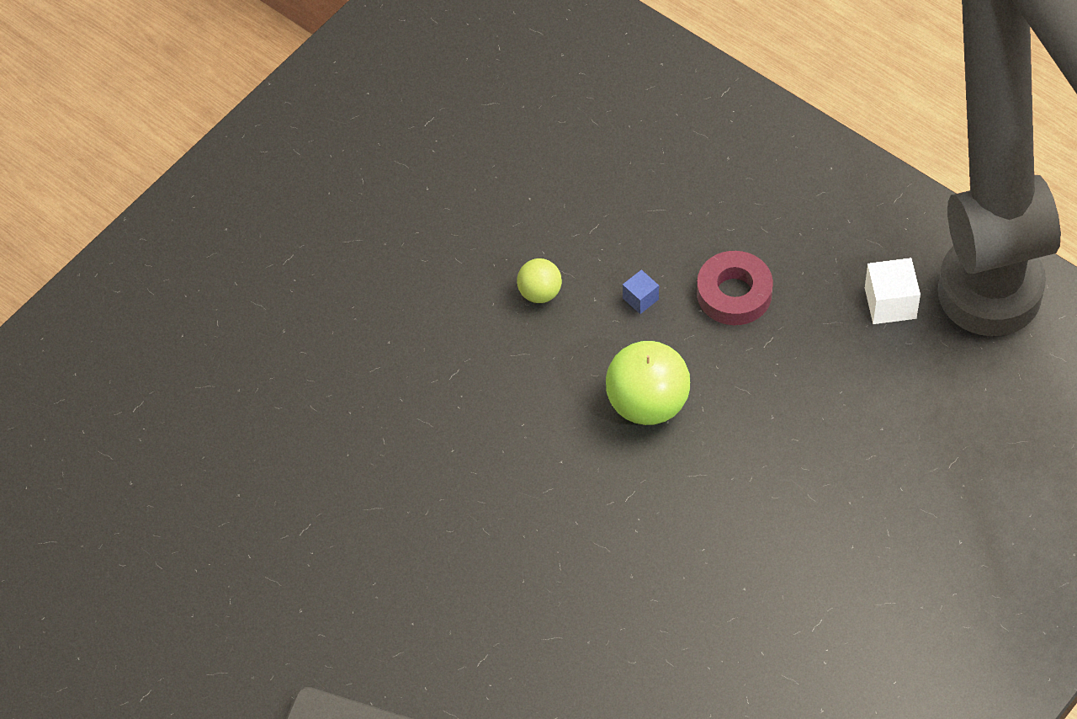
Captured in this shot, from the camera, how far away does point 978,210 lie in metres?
2.290

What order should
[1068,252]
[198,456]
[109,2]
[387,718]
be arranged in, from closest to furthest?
1. [387,718]
2. [198,456]
3. [1068,252]
4. [109,2]

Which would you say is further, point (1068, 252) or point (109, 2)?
point (109, 2)

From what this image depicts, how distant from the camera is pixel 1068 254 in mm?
3488

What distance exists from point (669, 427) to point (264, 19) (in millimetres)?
1554

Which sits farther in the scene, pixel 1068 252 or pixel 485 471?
pixel 1068 252

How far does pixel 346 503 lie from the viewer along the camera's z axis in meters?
2.326

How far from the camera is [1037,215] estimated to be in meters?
2.291

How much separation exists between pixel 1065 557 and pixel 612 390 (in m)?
0.407

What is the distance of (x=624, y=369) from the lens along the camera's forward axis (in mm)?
2316

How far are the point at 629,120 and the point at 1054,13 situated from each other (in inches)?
21.10

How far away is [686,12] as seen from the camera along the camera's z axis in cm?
371.7

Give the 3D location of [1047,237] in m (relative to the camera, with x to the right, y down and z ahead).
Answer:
(0.432, -0.103, 2.298)

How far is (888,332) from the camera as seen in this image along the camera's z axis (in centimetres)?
240.0

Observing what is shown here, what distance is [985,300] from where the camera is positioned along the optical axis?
2.373m

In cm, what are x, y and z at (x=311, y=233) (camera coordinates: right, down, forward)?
(-20.7, -11.5, 247.6)

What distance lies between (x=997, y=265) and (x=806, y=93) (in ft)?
4.442
